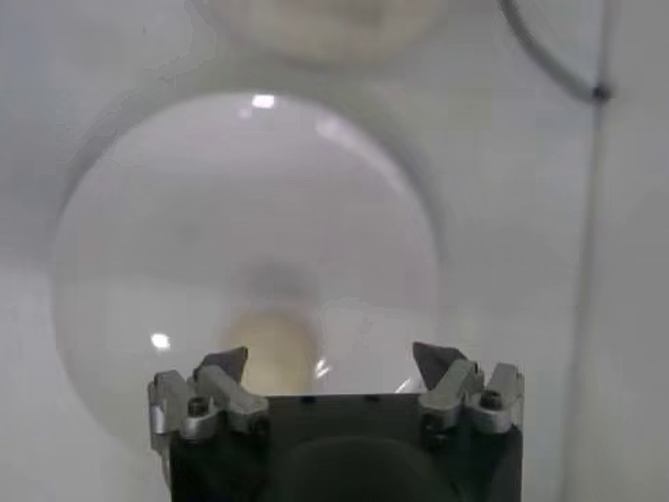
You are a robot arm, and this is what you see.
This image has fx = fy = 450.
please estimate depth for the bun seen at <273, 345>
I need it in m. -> 0.369
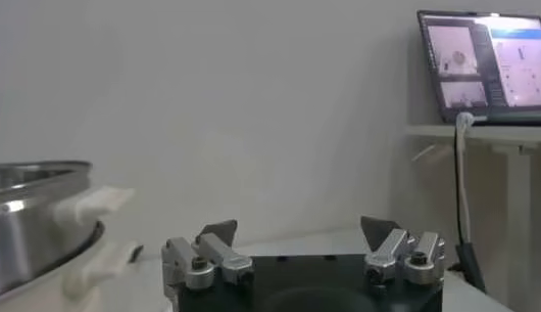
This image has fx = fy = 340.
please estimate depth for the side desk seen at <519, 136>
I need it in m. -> 0.486
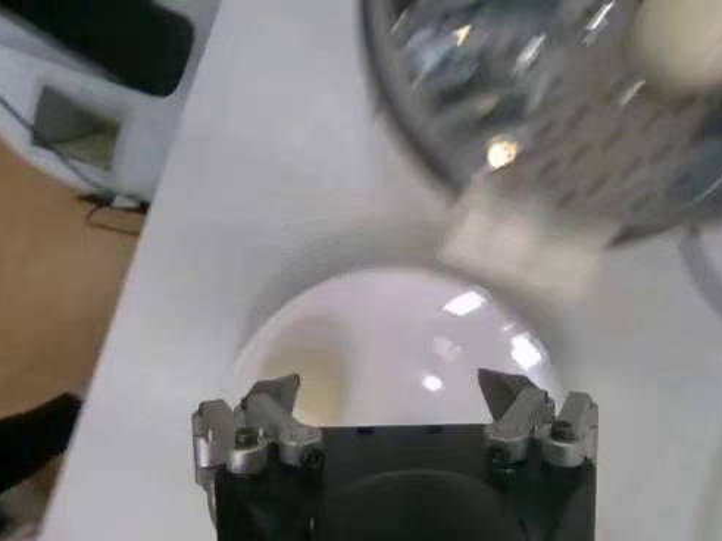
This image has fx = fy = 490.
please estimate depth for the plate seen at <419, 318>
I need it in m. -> 0.446
